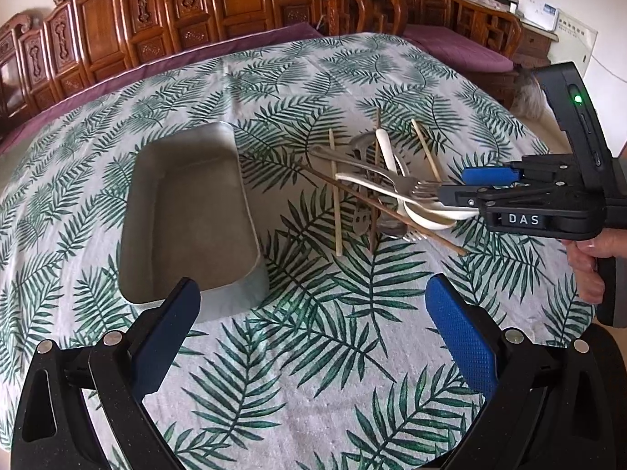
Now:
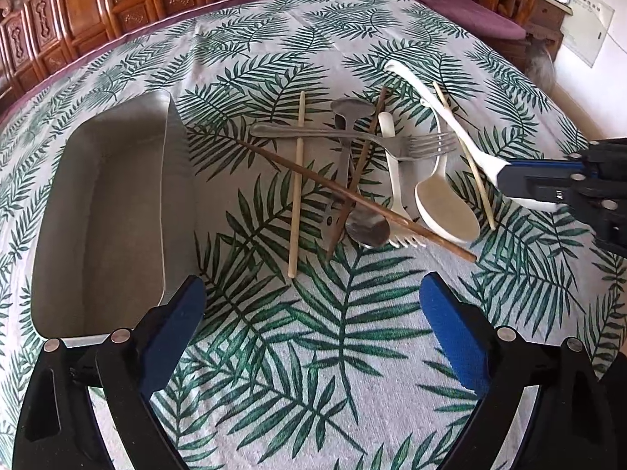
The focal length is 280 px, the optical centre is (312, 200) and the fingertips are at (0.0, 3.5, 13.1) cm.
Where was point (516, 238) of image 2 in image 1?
[491, 231]
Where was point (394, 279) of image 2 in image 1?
[404, 257]
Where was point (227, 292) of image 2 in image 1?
[287, 269]
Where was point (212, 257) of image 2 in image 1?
[273, 246]
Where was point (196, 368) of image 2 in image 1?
[264, 326]
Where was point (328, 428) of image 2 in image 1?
[366, 362]
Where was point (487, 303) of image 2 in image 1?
[471, 273]
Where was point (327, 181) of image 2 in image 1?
[356, 194]
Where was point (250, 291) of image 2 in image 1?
[304, 267]
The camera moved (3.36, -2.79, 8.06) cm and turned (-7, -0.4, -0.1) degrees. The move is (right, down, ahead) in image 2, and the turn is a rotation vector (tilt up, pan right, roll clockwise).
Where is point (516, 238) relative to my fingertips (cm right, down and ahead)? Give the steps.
In image 1: (491, 231)
Lens distortion: significant, but it mostly cancels in the depth
With the camera's turn undone = (491, 231) rotated by (7, 0.4, 0.1) degrees = (493, 197)
Disparity in y = 197 - 238 = -41 px
Pixels from centre = 197 - 200 = -3 px
Depth = (focal length * move down - pixels from centre * move ahead) / disparity = (280 * (-2.79) - (-3) * 8.06) / (-41) = (-781.2 - (-24.18)) / (-41) = -757.02 / (-41) = 18.5 cm
Right of the camera: about 16.8 cm
Down from the camera: about 3.2 cm
From the fingertips = (right, down, depth) - fingertips = (16.8, 3.2, 18.5) - (0.0, 3.5, 13.1) = (16.8, -0.3, 5.4) cm
Would the fingertips close on that exact spot? no
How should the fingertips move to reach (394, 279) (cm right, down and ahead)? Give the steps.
In image 1: (404, 257)
Lens distortion: small
With the camera's turn undone = (404, 257) rotated by (7, 0.4, 0.1) degrees = (405, 222)
Disparity in y = 222 - 279 = -57 px
Pixels from centre = 222 - 200 = 22 px
Depth = (focal length * move down - pixels from centre * move ahead) / disparity = (280 * (-2.79) - 22 * 8.06) / (-57) = (-781.2 - 177.32) / (-57) = -958.52 / (-57) = 16.8 cm
Right of the camera: about 5.2 cm
Down from the camera: about 5.0 cm
From the fingertips = (right, down, depth) - fingertips = (5.2, 5.0, 16.8) - (0.0, 3.5, 13.1) = (5.2, 1.5, 3.7) cm
Would the fingertips close on that exact spot? no
